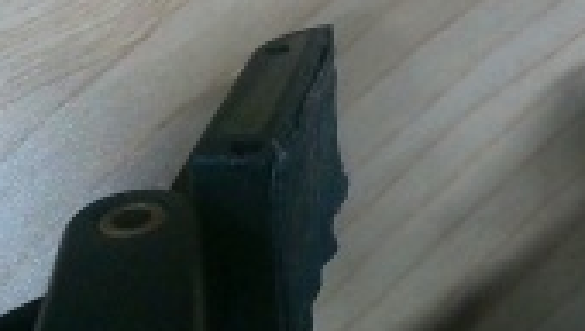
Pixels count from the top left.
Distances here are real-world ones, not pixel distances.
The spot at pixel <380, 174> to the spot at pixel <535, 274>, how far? Estimated: 26 millimetres.
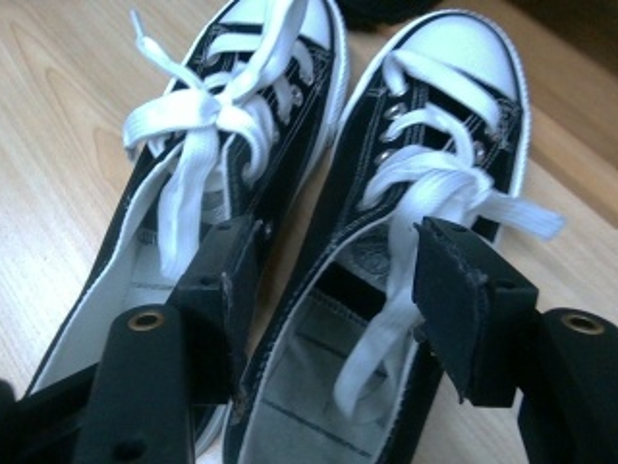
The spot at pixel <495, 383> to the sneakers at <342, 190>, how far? Estimated: 106 millimetres.
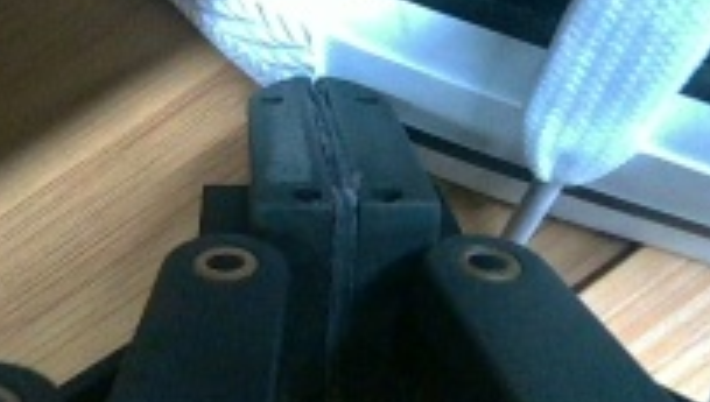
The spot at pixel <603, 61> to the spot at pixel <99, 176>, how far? Estimated: 77 millimetres.
